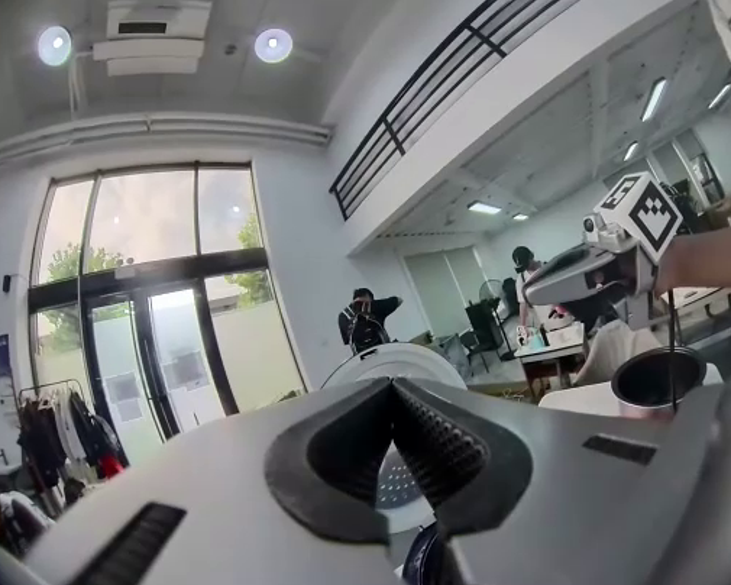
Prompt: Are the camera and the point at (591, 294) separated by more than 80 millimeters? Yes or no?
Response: yes

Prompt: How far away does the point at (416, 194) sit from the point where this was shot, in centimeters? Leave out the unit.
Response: 223.7

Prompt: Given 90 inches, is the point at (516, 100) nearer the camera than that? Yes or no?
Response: yes

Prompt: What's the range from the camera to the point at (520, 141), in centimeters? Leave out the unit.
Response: 189.9

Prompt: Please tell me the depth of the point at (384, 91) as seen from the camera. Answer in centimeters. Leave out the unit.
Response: 230.7

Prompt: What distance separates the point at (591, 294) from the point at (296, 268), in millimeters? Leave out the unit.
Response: 3167

